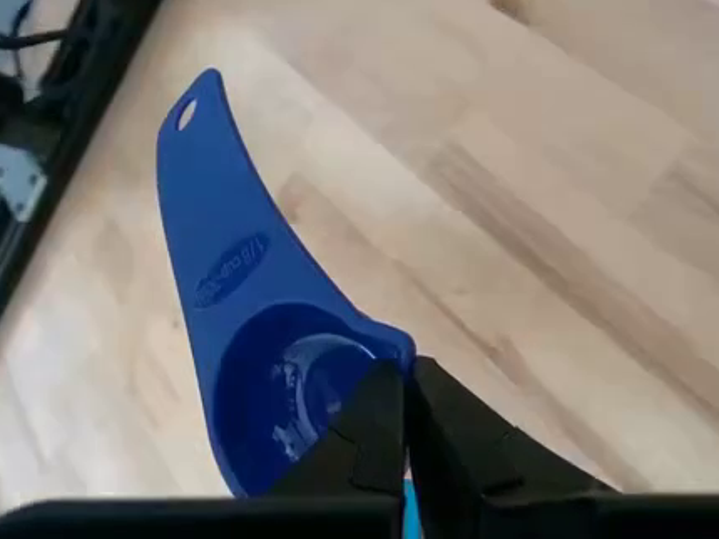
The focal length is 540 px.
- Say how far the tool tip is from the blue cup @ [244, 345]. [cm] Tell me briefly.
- My estimate: 4.3 centimetres.
